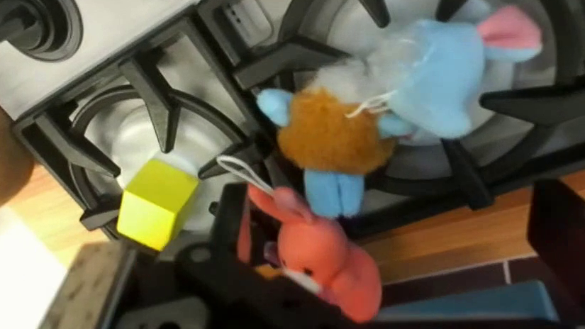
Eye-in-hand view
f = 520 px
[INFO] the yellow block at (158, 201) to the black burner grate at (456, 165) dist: 0.137 m.
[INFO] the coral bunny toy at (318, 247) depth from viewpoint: 0.230 m.
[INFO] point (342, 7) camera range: 0.200 m.
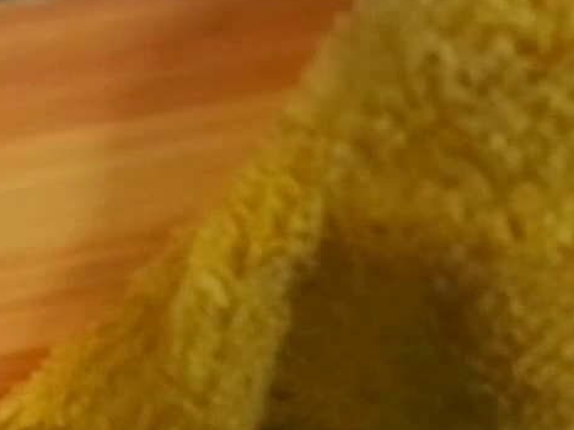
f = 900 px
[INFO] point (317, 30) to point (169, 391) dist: 0.047 m.
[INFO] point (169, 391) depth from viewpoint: 0.109 m.
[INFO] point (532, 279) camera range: 0.100 m.
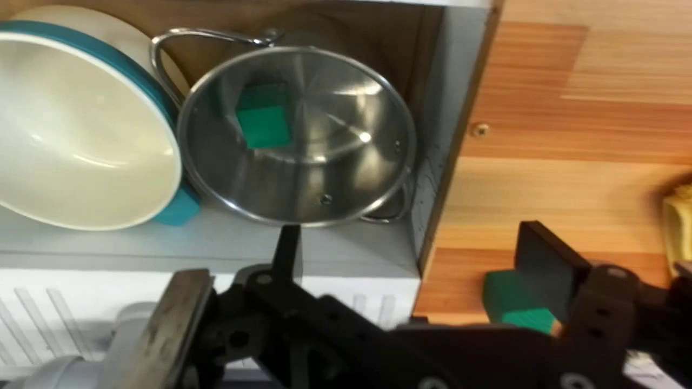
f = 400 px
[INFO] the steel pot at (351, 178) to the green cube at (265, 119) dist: 0.068 m.
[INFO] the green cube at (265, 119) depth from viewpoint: 0.238 m.
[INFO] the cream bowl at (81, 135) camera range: 0.257 m.
